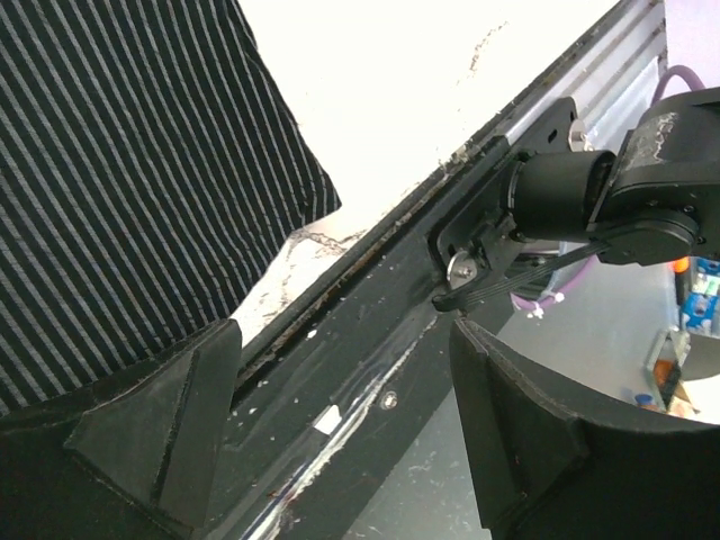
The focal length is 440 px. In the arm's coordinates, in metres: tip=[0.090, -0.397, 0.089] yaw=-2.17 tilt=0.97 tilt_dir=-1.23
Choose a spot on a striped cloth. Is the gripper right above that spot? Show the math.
Striped cloth: pixel (161, 173)
Going straight down, the gripper lands at: (246, 298)
Error right in the picture ≈ -0.035 m
Error up in the picture ≈ 0.055 m
Picture right, in the arm's axes = (cos(yaw), sin(yaw)) = (cos(-2.17), sin(-2.17)) = (-0.564, -0.826)
Picture up, in the arm's axes = (-sin(yaw), cos(yaw)) = (0.826, -0.564)
Move = error right · picture right + error up · picture up = -0.035 · (-0.564, -0.826) + 0.055 · (0.826, -0.564) = (0.065, -0.002) m
Goal = tip + move = (0.090, -0.397) + (0.065, -0.002) = (0.155, -0.399) m
Distance to move = √(0.065² + (-0.002)²) = 0.065 m
Lined up (within 0.02 m)? 0.065 ≥ 0.02, so no
